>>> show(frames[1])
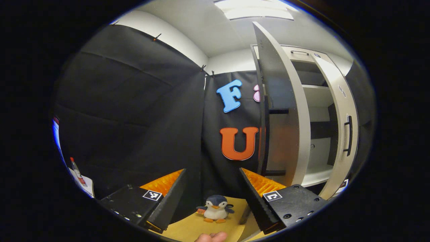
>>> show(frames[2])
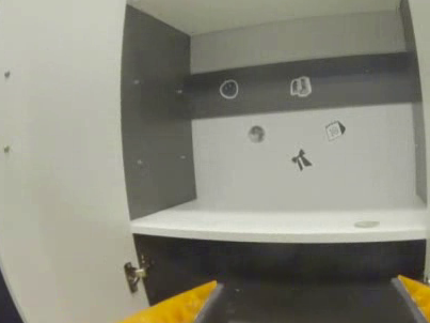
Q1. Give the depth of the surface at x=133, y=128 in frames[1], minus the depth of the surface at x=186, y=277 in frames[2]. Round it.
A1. -33cm

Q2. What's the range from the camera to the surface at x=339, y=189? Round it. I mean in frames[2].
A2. Roughly 70cm

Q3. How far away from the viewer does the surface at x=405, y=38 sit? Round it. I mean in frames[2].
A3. Roughly 56cm

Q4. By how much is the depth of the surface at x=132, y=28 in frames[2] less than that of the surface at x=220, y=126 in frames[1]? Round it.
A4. 35cm

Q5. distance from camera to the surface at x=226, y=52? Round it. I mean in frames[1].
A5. Roughly 151cm

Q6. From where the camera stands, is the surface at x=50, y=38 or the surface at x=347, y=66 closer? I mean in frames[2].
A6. The surface at x=50, y=38

